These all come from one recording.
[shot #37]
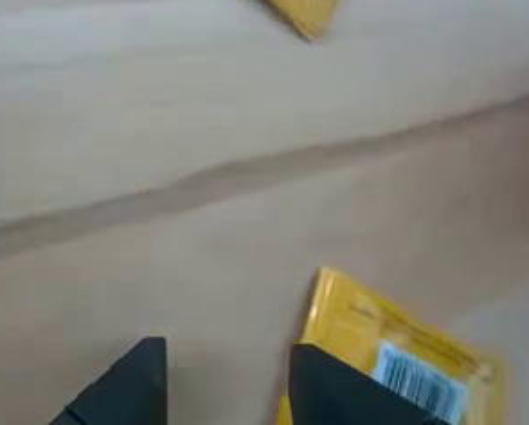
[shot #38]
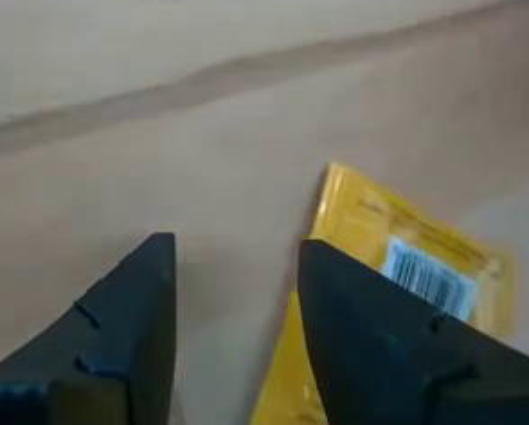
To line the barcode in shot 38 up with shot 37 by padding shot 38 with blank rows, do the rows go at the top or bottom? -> Top
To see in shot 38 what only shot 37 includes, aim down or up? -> Up
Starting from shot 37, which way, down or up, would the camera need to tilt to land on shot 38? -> Down
